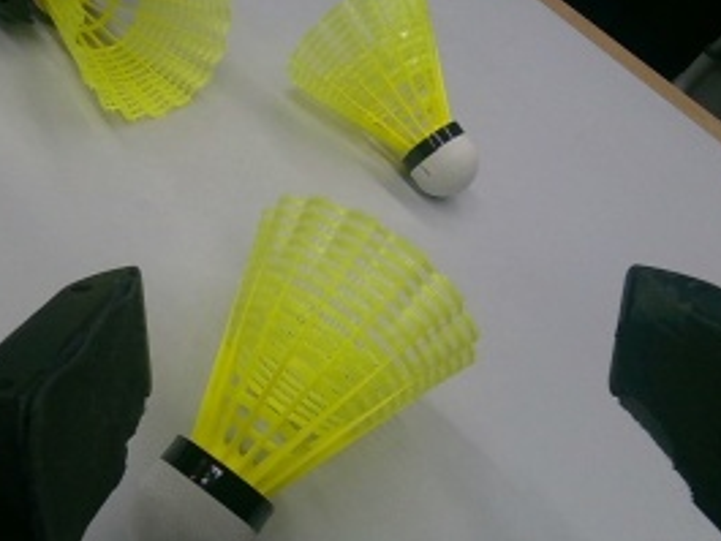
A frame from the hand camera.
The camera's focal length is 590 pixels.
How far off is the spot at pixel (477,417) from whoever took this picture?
~0.187m
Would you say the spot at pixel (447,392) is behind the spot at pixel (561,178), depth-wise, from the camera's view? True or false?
false
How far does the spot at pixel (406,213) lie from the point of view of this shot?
~0.232m
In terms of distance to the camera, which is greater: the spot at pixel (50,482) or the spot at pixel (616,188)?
the spot at pixel (616,188)
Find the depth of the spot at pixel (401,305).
~0.127m
